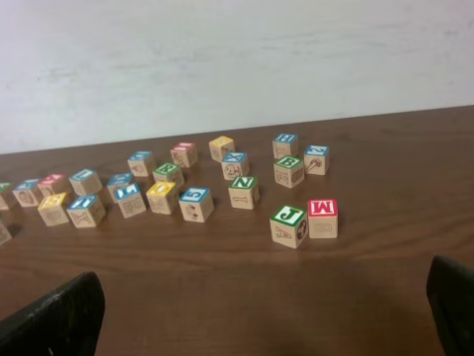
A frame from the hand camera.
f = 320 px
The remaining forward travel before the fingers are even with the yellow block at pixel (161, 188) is 29.7 centimetres.
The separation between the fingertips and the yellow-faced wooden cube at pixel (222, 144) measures 41.9 centimetres.
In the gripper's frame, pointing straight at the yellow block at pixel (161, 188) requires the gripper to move down.
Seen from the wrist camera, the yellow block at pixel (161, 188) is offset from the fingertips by 12.4 centimetres to the left.
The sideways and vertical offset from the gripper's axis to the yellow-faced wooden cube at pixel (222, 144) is 5.4 centimetres to the left and 9.3 centimetres down.
